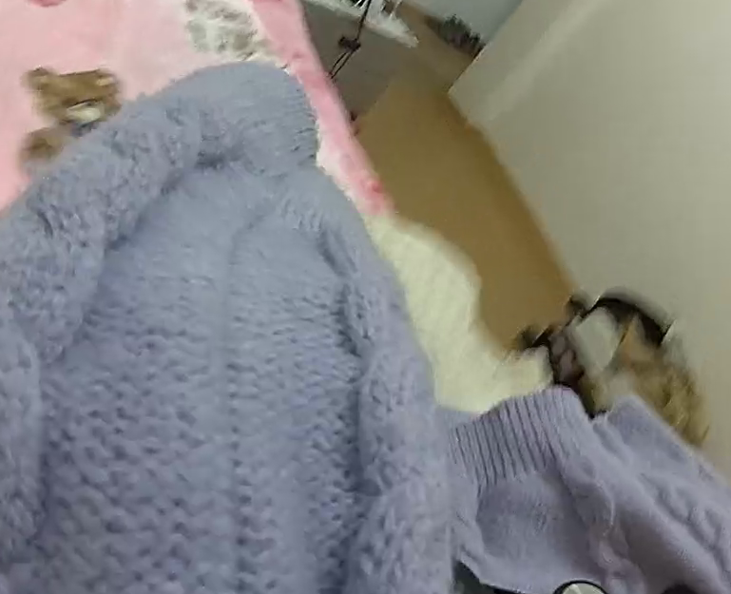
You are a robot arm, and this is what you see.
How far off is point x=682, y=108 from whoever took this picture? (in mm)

1939 millimeters.

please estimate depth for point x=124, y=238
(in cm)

7.4 centimeters.

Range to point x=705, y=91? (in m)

1.864 meters.

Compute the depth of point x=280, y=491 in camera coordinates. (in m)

0.065 meters.

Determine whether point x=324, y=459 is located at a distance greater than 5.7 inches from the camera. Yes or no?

No.

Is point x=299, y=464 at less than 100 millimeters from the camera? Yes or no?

Yes.

